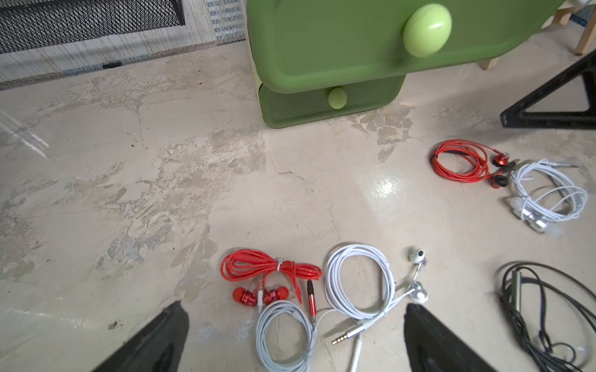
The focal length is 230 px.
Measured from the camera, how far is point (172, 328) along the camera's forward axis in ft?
0.264

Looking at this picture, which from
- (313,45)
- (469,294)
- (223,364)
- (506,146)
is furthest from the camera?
(506,146)

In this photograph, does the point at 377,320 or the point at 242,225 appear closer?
the point at 377,320

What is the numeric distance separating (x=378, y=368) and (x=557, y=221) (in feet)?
0.815

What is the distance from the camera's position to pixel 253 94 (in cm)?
36.4

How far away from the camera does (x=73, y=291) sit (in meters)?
0.218

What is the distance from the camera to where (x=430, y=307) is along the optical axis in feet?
0.683

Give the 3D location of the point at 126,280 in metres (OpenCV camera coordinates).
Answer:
(-0.169, 0.088, 0.223)

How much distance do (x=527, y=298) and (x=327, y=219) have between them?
197 millimetres

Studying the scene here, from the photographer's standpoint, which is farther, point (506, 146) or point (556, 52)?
point (556, 52)

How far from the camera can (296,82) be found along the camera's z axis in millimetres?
143

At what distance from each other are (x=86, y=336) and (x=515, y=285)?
1.275 feet

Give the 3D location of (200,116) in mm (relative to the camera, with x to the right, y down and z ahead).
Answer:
(-147, -97, 340)

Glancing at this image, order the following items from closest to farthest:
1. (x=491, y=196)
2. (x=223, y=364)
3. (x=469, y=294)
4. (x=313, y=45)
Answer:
(x=313, y=45)
(x=223, y=364)
(x=469, y=294)
(x=491, y=196)

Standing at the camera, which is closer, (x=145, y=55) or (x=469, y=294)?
(x=469, y=294)

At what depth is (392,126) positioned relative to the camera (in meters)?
0.322

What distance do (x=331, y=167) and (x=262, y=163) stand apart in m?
0.088

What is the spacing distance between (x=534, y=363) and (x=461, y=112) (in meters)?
0.285

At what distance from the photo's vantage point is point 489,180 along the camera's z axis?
0.276m

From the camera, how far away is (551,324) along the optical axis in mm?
200

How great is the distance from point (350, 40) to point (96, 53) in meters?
0.513

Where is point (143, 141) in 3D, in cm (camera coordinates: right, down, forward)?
(-21.6, -5.9, 31.7)

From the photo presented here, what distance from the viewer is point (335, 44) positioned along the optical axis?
127 mm
